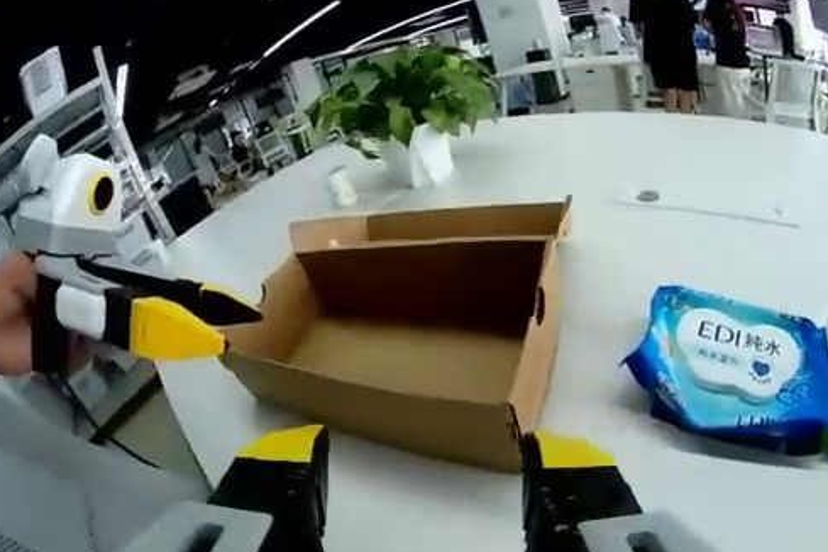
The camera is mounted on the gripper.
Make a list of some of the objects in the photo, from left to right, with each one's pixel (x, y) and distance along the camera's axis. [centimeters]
white chair: [271, 148], 514.0 cm
white chair: [297, 132], 494.6 cm
small white bottle: [339, 183], 76.4 cm
green potted plant: [402, 107], 61.0 cm
brown cardboard box: [434, 334], 34.9 cm

